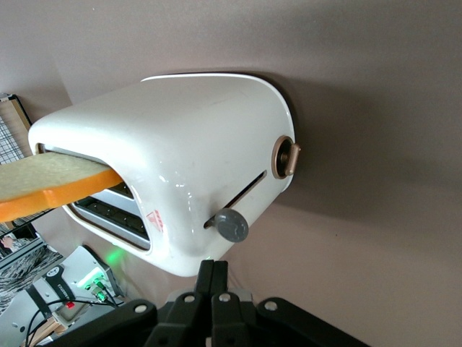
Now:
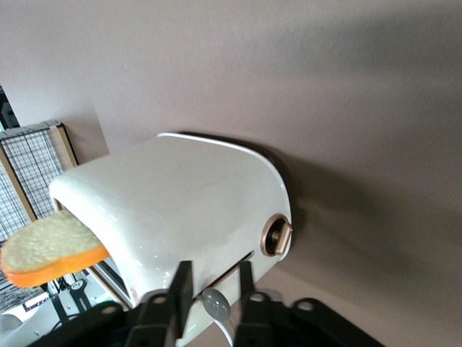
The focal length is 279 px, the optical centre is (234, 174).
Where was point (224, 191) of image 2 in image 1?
[234, 109]
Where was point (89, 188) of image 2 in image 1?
[82, 119]
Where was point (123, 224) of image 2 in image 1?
[136, 140]
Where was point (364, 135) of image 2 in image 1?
[369, 40]
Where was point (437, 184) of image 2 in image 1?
[442, 78]
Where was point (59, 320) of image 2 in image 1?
[38, 309]
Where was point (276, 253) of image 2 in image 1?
[287, 174]
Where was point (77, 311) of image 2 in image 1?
[57, 298]
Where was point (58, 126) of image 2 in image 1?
[10, 98]
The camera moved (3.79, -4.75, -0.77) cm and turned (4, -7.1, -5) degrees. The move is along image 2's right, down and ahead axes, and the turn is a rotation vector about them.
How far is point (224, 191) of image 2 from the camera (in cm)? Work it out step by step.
Match in image 1: (234, 109)
Lens distortion: small
Without the rotation = (234, 109) rotated by (-4, 7.1, 5) degrees = (273, 131)
Shift in y = 131 - 191 = -60 px
Pixels from centre = 131 - 174 = -43 px
Depth = (focal length · move down - pixels from centre · move ahead) / shift = (279 · (-4.75) - (-43) · (-0.77)) / (-60) = (-1325.25 - 33.11) / (-60) = -1358.36 / (-60) = 22.6 cm
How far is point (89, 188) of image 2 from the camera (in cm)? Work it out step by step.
Match in image 1: (82, 119)
Lens distortion: small
Without the rotation = (82, 119) rotated by (-4, 7.1, 5) degrees = (130, 131)
Shift in y = 131 - 188 = -57 px
Pixels from centre = 131 - 174 = -43 px
Depth = (focal length · move down - pixels from centre · move ahead) / shift = (279 · (-4.75) - (-43) · (-0.77)) / (-57) = (-1325.25 - 33.11) / (-57) = -1358.36 / (-57) = 23.8 cm
